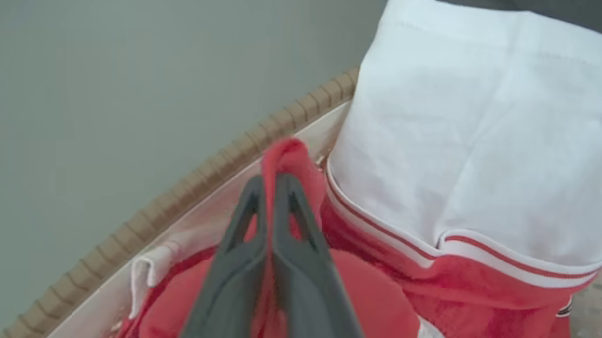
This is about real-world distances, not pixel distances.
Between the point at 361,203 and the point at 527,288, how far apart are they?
85 millimetres

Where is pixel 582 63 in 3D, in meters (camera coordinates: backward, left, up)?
(-0.186, -0.120, 0.045)

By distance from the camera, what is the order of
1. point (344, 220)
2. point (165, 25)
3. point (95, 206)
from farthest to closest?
point (165, 25) > point (95, 206) > point (344, 220)

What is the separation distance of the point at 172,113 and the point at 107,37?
0.295ft

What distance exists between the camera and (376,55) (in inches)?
7.39

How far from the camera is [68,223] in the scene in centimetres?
28.6

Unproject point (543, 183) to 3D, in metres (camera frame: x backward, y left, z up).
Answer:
(-0.190, -0.106, -0.006)

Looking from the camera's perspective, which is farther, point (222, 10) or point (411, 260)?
point (222, 10)

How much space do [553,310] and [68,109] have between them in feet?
1.12

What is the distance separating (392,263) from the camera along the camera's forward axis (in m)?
0.21

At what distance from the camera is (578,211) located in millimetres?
185

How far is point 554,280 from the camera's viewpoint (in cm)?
19.4

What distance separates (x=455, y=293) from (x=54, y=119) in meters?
0.30

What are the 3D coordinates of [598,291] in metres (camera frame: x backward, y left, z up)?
(-0.226, -0.155, -0.064)

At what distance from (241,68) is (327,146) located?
17.3 cm

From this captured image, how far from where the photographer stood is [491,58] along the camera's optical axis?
192 millimetres

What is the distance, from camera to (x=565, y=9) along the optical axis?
0.31 meters

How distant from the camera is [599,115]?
18.1 centimetres

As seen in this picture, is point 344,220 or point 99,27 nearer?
point 344,220

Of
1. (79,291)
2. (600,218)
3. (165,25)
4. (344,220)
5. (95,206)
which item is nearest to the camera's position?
(79,291)

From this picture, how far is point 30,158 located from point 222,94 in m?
0.15

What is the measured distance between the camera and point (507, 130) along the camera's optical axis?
193 millimetres

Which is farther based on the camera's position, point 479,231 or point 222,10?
point 222,10
